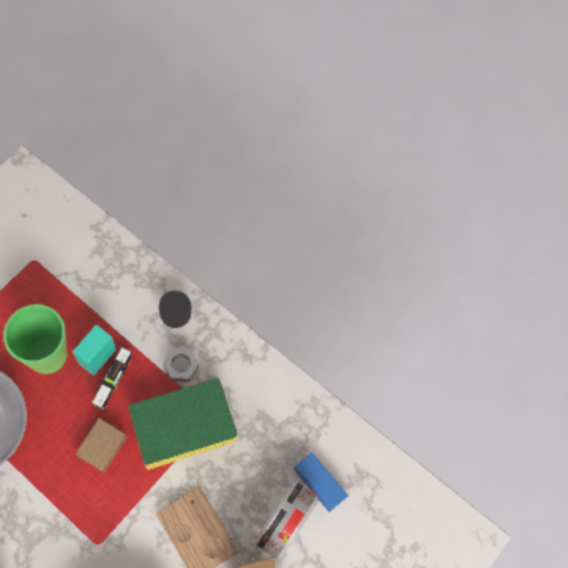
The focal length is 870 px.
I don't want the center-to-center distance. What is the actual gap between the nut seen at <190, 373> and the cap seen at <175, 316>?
0.032 m
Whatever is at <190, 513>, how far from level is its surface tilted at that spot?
0°
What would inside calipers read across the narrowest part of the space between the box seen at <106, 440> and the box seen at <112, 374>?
0.014 m
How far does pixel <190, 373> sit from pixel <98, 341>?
0.119 m
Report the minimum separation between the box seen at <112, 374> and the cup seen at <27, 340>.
0.057 m
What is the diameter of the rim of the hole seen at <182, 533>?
0.021 m
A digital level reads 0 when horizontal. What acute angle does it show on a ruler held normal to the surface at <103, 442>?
90°
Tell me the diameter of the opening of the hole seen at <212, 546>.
0.026 m
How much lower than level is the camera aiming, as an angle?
69°
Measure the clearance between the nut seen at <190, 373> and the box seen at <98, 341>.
0.064 m
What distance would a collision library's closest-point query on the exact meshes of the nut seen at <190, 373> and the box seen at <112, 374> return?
0.041 m
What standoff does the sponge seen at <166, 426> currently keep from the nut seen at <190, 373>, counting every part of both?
0.014 m
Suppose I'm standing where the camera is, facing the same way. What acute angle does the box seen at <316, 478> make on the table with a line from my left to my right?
50°
